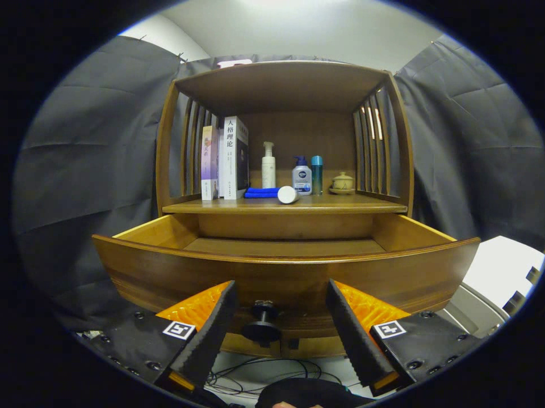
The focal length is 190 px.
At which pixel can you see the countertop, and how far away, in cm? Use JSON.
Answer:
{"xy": [365, 205], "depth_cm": 33.9}

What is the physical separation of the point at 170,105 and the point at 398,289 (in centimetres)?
57.6

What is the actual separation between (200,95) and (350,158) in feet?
1.825

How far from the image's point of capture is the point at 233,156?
46.2 centimetres

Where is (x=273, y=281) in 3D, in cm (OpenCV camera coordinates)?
(0.0, 7.5, 14.4)

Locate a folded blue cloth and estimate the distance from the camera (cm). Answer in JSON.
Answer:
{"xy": [260, 194], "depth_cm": 49.4}

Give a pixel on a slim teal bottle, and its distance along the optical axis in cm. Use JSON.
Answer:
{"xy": [317, 174], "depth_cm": 53.8}

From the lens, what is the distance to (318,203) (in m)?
0.383

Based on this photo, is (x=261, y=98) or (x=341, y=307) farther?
(x=261, y=98)

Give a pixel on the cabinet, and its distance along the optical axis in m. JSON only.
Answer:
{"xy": [283, 85], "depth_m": 0.415}

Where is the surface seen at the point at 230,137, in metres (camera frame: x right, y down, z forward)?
(-0.113, -0.199, 0.452)

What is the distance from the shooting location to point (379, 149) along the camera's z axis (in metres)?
0.440

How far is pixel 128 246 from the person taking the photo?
157 mm

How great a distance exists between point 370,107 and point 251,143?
1.420 feet

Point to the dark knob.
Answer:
[261, 323]

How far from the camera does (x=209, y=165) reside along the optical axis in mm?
453

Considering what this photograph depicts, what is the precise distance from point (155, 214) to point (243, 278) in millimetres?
922

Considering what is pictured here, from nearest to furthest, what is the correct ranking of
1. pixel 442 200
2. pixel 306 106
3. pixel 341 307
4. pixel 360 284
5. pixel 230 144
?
pixel 341 307
pixel 360 284
pixel 230 144
pixel 306 106
pixel 442 200

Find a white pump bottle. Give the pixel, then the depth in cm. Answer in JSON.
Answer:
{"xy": [268, 166], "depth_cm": 54.0}

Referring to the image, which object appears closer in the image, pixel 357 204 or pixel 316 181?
pixel 357 204

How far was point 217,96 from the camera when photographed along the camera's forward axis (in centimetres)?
46.4

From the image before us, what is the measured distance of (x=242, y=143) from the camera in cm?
53.1

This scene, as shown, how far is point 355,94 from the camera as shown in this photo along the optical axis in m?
0.428
